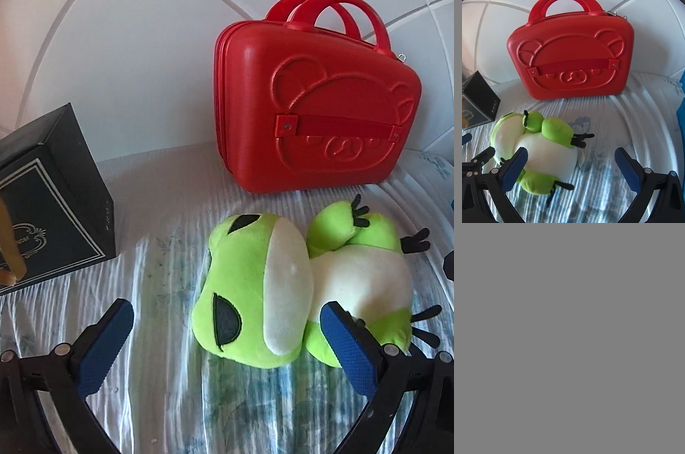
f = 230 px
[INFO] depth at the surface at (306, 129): 23 cm.
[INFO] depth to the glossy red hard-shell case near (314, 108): 21 cm.
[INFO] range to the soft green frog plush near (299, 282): 16 cm.
